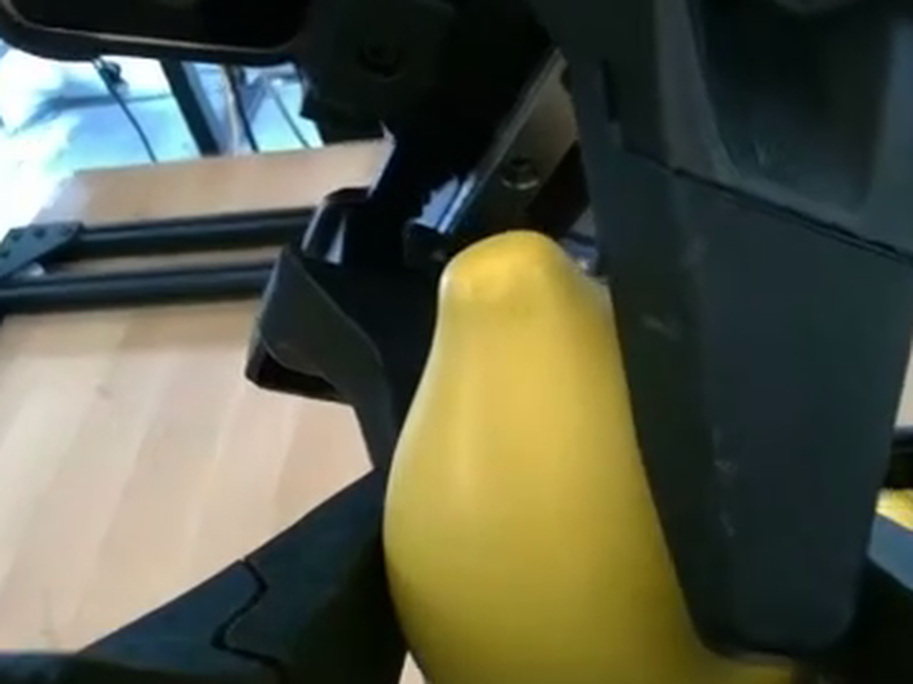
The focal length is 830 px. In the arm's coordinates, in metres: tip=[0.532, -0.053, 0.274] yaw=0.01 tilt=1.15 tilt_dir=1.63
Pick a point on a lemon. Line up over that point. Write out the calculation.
Lemon: pixel (558, 535)
Spot straight below the gripper: (589, 503)
Offset right in the picture ≈ -0.003 m
Offset up in the picture ≈ -0.023 m
Picture right, in the arm's axes = (cos(yaw), sin(yaw)) = (cos(0.01), sin(0.01)) = (1.000, 0.010)
Picture up, in the arm's axes = (-sin(yaw), cos(yaw)) = (-0.010, 1.000)
Move = offset right × picture right + offset up × picture up = -0.003 × (1.000, 0.010) + (-0.023) × (-0.010, 1.000) = (-0.003, -0.023) m
Goal = tip + move = (0.532, -0.053) + (-0.003, -0.023) = (0.529, -0.076) m
Distance to move = √((-0.003)² + (-0.023)²) = 0.023 m
Lined up before the move (within 0.02 m)? 0.023 ≥ 0.02, so no
